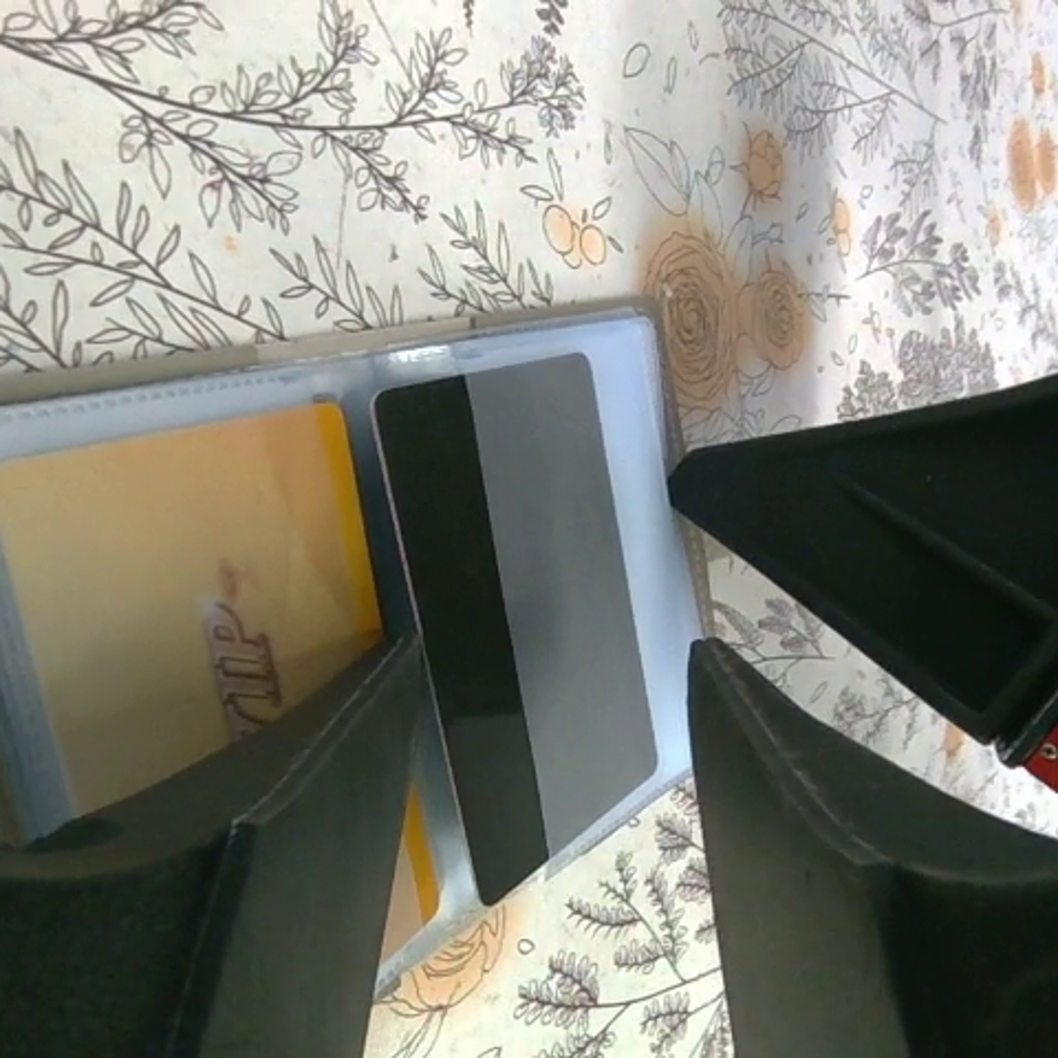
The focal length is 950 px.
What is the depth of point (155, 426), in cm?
11.5
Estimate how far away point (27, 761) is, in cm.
10.5
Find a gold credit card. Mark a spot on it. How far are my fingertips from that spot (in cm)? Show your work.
Where the fingertips would meet: at (555, 658), depth ≈ 14.9 cm
Gold credit card: at (184, 545), depth ≈ 11.7 cm
Ahead = object depth − fingertip depth = 11.7 − 14.9 = -3.2 cm
Right of the fingertips ≈ -4.6 cm
Down from the fingertips ≈ -1.8 cm
Total distance = √(ahead² + right² + down²) = √((-3.2)² + (-4.6)² + (-1.8)²) = 5.9 cm
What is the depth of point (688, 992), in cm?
22.2
